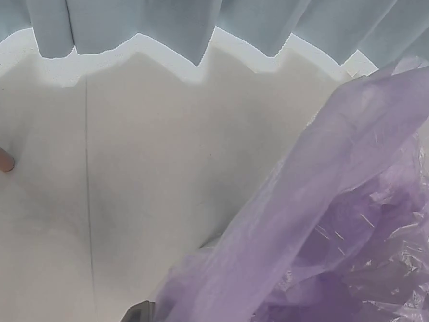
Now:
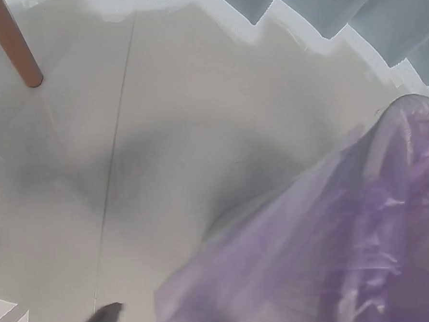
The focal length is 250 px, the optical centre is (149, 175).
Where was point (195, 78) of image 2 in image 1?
[151, 128]
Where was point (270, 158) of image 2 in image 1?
[231, 187]
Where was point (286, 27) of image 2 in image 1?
[232, 53]
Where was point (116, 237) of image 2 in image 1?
[106, 287]
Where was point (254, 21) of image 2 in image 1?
[197, 60]
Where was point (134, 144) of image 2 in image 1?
[106, 203]
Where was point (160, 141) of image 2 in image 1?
[129, 196]
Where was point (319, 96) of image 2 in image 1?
[272, 114]
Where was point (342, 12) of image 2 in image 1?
[282, 26]
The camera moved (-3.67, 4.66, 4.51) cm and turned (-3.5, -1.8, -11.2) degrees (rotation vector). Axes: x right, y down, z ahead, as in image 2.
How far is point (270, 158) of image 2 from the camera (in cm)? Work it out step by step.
In image 1: (231, 187)
Lens distortion: too large to triangulate
Depth ≈ 34.2 cm
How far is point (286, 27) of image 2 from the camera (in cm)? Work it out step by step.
In image 1: (232, 53)
Lens distortion: too large to triangulate
Depth ≈ 42.0 cm
